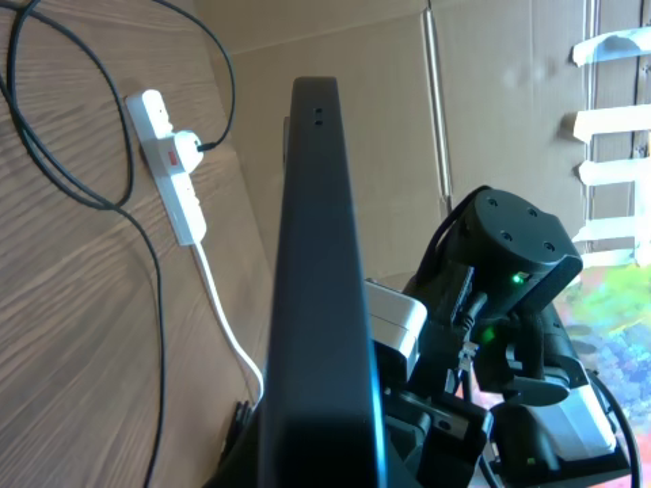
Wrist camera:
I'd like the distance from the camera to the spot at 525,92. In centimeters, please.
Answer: about 88.9 centimeters
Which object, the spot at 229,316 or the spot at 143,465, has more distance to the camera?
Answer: the spot at 229,316
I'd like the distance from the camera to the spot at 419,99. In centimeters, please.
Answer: about 90.7 centimeters
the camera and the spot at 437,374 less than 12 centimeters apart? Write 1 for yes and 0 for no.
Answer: 0
